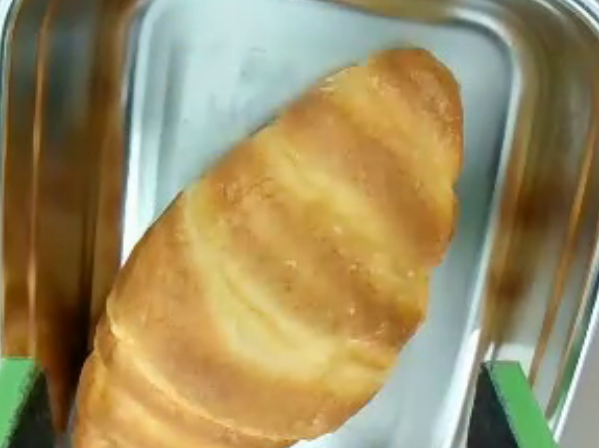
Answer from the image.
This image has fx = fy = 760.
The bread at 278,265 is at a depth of 6.3 in.
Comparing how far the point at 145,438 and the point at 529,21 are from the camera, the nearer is the point at 529,21.
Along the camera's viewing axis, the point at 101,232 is 7.7 in out.
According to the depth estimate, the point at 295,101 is 6.7 in from the camera.
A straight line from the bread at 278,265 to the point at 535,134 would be 2.8 in long.
